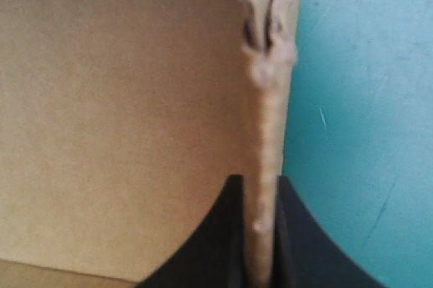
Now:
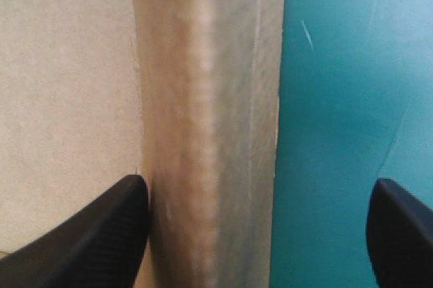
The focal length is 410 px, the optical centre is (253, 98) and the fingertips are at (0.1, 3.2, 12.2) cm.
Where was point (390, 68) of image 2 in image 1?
[384, 150]
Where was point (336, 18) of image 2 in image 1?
[345, 108]
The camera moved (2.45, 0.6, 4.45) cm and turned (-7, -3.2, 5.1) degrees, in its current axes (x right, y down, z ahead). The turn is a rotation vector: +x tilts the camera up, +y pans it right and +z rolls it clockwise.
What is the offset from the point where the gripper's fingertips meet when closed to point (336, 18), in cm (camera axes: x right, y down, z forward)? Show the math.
Same point in image 1: (345, 108)
Lens distortion: small
Without the rotation = (345, 108) rotated by (7, 3.2, -5.1) degrees = (368, 48)
Parallax in x = 368 - 336 = 32 px
Pixels from centre = 368 - 253 = 115 px
Depth = (focal length × move right - pixels from centre × move ahead) / parallax = (410 × 2.45 - 115 × 4.45) / 32 = (1004.5 - 511.75) / 32 = 492.75 / 32 = 15.4 cm
Right of the camera = (x - centre x) × depth / focal length = (336 - 253) × 15.4 / 410 = 3.1 cm
Down from the camera = (y - centre y) × depth / focal length = (18 - 98) × 15.4 / 410 = -3.0 cm
Offset = (right, down, depth) - fingertips = (3.1, -3.0, 15.4) - (0.1, 3.2, 12.2) = (3.0, -6.2, 3.2) cm
Would the fingertips close on that exact spot? no
